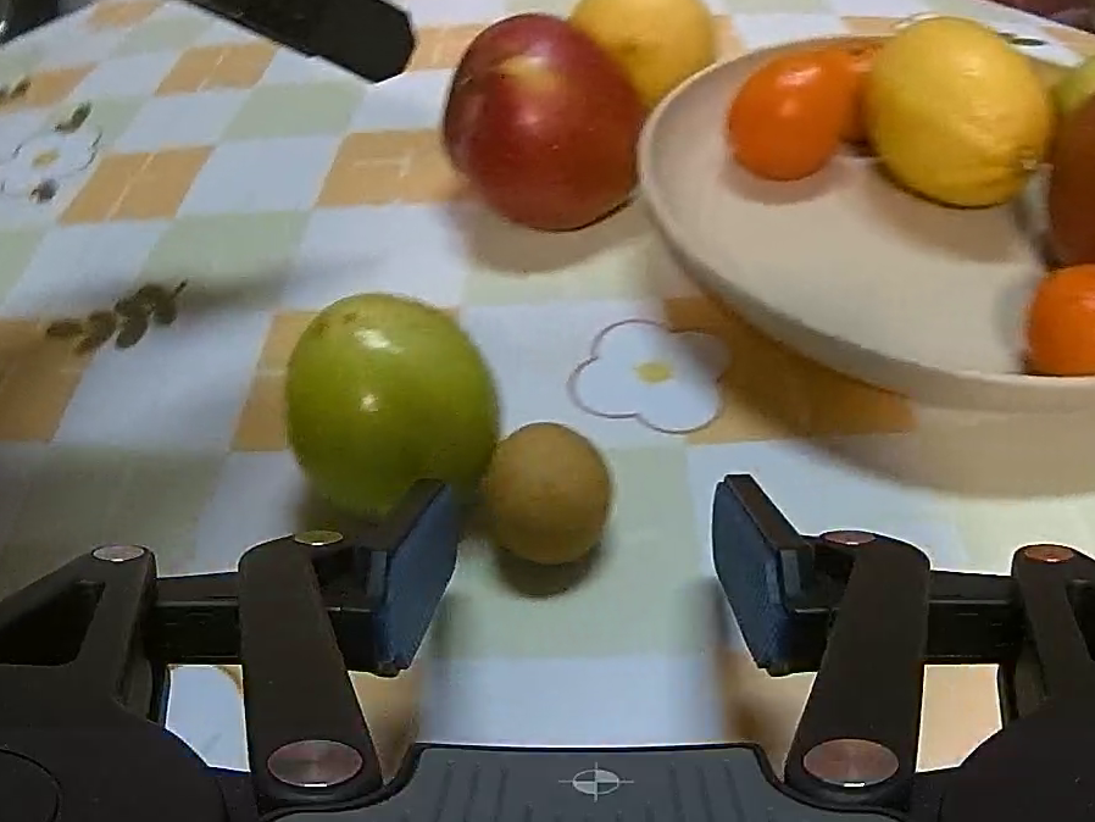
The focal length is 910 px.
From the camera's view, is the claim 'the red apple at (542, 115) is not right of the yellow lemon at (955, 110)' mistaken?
No.
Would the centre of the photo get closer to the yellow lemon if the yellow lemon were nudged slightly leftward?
Yes.
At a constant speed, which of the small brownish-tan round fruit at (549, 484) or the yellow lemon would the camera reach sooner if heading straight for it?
The small brownish-tan round fruit.
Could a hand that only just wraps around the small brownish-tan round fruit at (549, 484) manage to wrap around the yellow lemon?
No.
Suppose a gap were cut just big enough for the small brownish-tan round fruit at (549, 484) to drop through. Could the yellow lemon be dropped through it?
No.
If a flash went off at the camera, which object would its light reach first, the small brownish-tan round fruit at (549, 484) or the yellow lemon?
The small brownish-tan round fruit.
